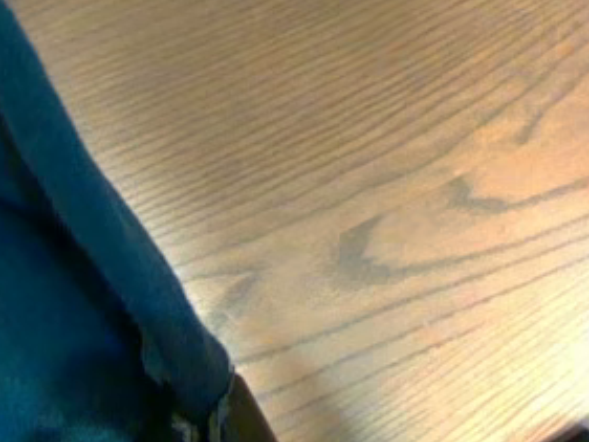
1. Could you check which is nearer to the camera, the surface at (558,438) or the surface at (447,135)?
surface at (447,135)
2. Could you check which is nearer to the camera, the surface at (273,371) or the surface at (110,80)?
surface at (110,80)
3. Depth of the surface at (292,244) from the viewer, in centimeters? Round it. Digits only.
37
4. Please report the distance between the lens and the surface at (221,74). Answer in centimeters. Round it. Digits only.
34
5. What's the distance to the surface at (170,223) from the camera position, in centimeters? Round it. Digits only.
34
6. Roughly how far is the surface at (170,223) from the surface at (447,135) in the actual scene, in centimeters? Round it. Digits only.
17
